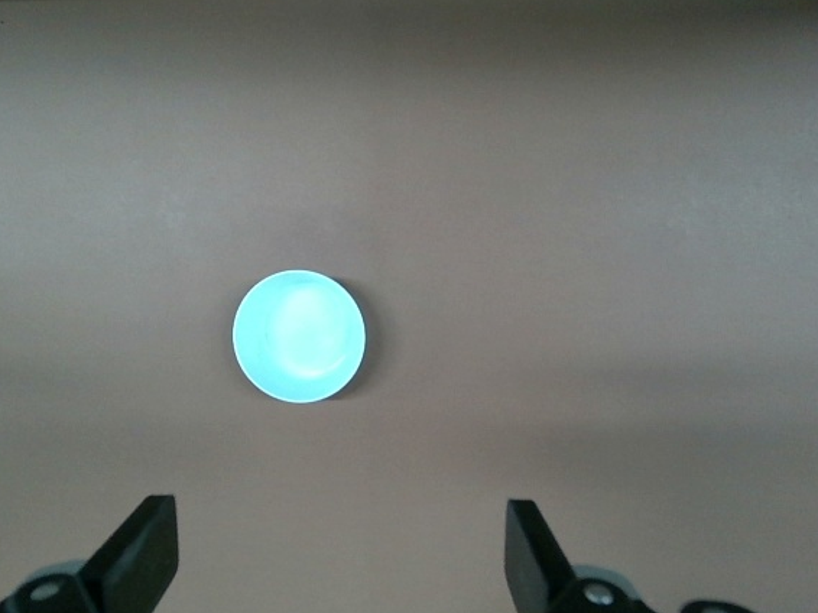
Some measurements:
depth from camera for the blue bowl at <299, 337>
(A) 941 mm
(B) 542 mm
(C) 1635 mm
B

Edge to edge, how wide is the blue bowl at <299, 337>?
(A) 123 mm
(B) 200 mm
A

